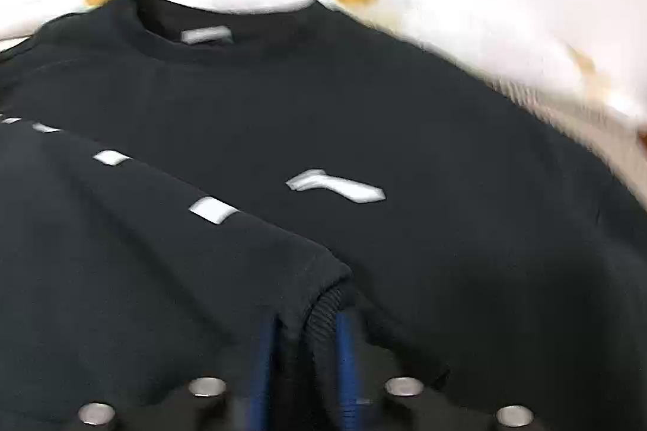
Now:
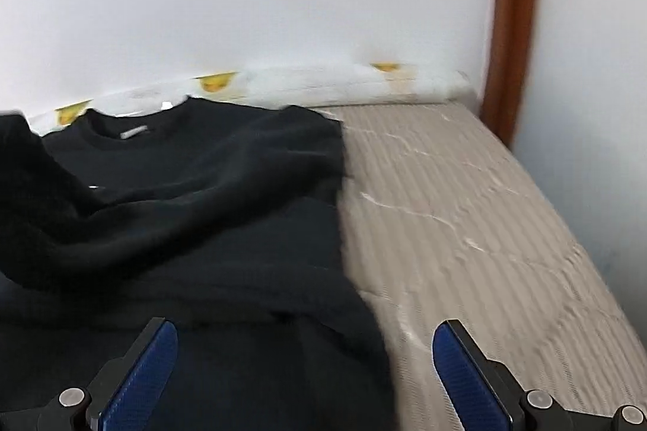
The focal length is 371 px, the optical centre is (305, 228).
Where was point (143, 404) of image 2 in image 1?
on the gripper
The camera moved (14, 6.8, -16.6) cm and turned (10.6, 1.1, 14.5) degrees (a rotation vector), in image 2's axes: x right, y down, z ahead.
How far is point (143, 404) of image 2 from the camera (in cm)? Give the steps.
Same point in image 1: it moves with the camera, so can't triangulate
Estimated depth ~ 8.0 cm
